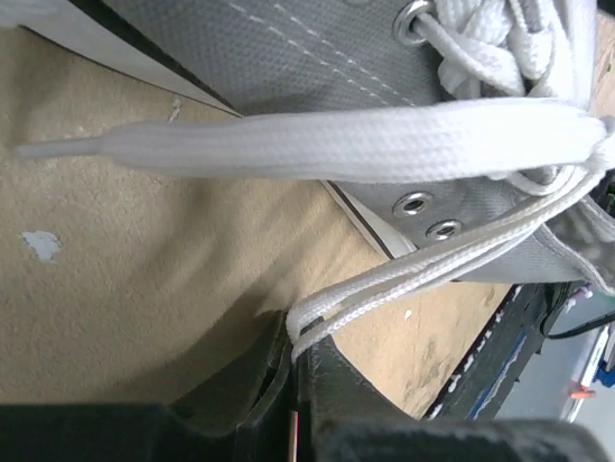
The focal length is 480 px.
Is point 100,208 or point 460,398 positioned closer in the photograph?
point 100,208

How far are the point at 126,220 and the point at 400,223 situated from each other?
6.2 cm

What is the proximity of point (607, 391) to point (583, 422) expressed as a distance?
0.228m

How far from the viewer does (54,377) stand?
102 mm

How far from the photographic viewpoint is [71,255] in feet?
0.316

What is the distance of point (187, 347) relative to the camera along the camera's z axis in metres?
0.127

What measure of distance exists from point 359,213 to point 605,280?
85mm

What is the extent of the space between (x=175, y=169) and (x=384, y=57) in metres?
0.038

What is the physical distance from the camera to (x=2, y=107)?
0.080 m

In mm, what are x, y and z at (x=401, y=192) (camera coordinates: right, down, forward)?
(20, -8, 104)

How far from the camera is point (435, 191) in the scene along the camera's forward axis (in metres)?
0.104

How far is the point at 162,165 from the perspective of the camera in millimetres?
72

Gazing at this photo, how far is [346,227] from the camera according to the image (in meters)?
0.162

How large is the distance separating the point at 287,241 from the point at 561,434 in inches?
4.48

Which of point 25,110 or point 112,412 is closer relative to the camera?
point 112,412

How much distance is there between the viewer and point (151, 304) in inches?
4.49

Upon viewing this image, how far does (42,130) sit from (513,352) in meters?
0.367

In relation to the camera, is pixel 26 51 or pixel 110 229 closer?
pixel 26 51

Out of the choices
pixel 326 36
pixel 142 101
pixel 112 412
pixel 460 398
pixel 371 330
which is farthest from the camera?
pixel 460 398

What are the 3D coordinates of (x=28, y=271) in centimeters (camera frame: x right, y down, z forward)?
(-5.2, 0.8, 9.1)

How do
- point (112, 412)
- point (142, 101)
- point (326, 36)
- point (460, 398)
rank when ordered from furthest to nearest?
point (460, 398) > point (142, 101) > point (326, 36) > point (112, 412)

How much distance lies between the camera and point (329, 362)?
0.098 m

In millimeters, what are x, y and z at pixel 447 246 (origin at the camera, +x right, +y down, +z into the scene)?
(29, 3, 99)
